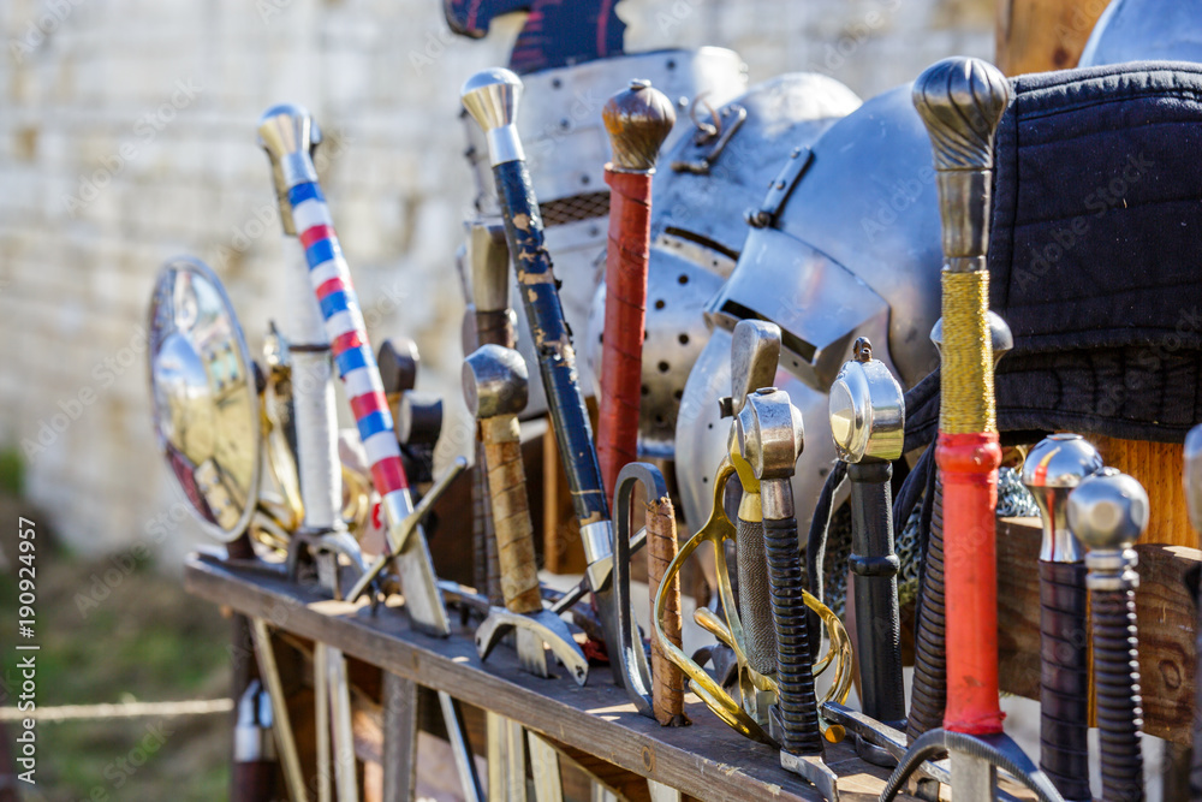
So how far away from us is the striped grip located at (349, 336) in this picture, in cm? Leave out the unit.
122.5

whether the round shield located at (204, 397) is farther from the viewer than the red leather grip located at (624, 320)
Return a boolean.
true

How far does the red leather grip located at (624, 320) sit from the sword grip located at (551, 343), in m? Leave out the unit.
0.044

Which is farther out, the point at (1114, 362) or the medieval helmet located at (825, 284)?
medieval helmet located at (825, 284)

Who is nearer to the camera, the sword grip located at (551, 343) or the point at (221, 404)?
sword grip located at (551, 343)

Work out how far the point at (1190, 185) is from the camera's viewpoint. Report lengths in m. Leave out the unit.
0.963

